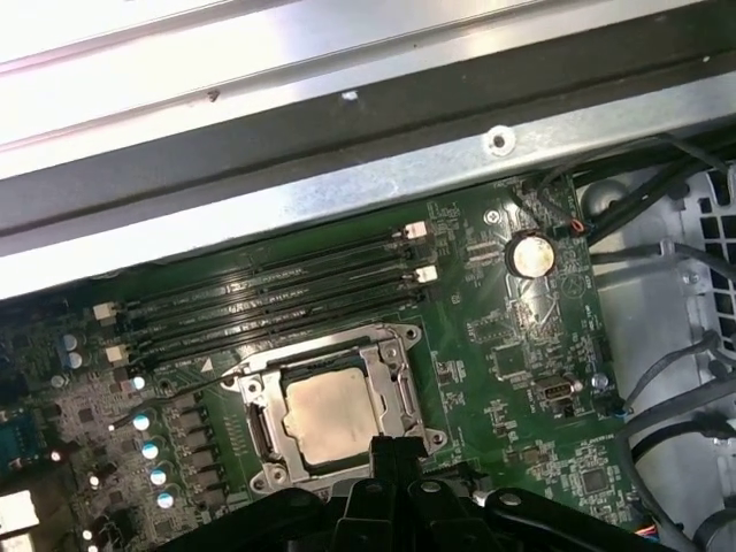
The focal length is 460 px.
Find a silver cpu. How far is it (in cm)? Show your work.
Location: (331, 418)
Edges: (284, 429), (371, 405)
Size in the image = sqrt((371 - 284)**2 + (429 - 405)**2) = 90 px
Real size ~ 4.5 cm
Distance from the camera = focal length * real size / size in the image = 460 * 4.5 / 90 = 23.0 cm
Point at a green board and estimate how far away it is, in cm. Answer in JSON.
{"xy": [506, 346], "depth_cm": 23.2}
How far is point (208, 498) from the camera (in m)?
0.229
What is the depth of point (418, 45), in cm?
24.4
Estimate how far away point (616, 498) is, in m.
0.239
